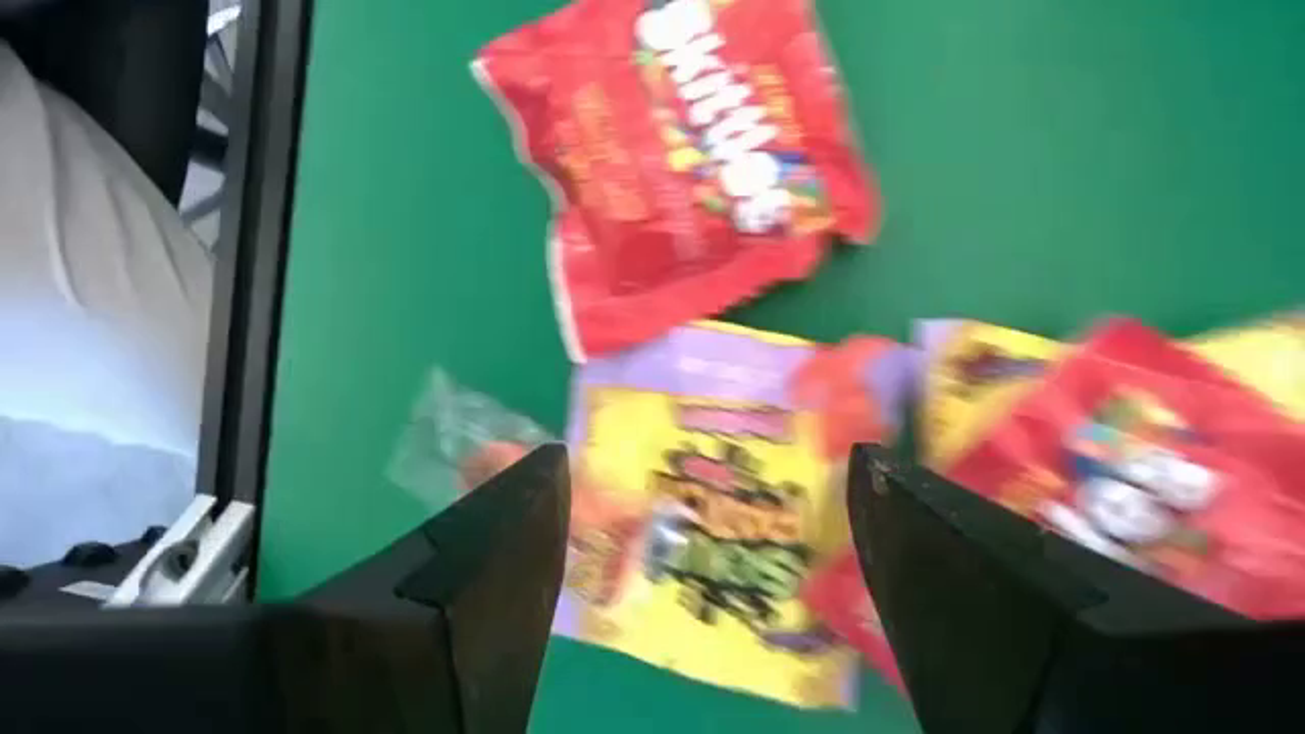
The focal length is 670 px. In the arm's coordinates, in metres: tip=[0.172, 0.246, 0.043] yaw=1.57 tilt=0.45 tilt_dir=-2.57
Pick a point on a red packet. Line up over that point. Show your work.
Red packet: pixel (1144, 455)
Going straight down, the gripper lands at: (744, 448)
Error right in the picture ~ 0.072 m
Error up in the picture ~ 0.002 m
Picture right, in the arm's axes = (cos(yaw), sin(yaw)) = (cos(1.57), sin(1.57)) = (0.001, 1.000)
Picture up, in the arm's axes = (-sin(yaw), cos(yaw)) = (-1.000, 0.001)
Move = error right * picture right + error up * picture up = 0.072 * (0.001, 1.000) + 0.002 * (-1.000, 0.001) = (-0.002, 0.072) m
Target = tip + move = (0.172, 0.246) + (-0.002, 0.072) = (0.170, 0.318) m
Distance to move = sqrt((-0.002)**2 + 0.072**2) = 0.072 m
Lined up before the move (within 0.02 m)? 0.072 >= 0.02, so no
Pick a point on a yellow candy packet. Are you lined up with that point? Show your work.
Yellow candy packet: pixel (985, 357)
Going straight down, the gripper lands at: (744, 448)
Error right in the picture ~ 0.050 m
Error up in the picture ~ 0.020 m
Picture right, in the arm's axes = (cos(yaw), sin(yaw)) = (cos(1.57), sin(1.57)) = (0.001, 1.000)
Picture up, in the arm's axes = (-sin(yaw), cos(yaw)) = (-1.000, 0.001)
Move = error right * picture right + error up * picture up = 0.050 * (0.001, 1.000) + 0.020 * (-1.000, 0.001) = (-0.020, 0.050) m
Target = tip + move = (0.172, 0.246) + (-0.020, 0.050) = (0.152, 0.296) m
Distance to move = sqrt((-0.020)**2 + 0.050**2) = 0.054 m
Lined up (within 0.02 m)? 0.054 >= 0.02, so no
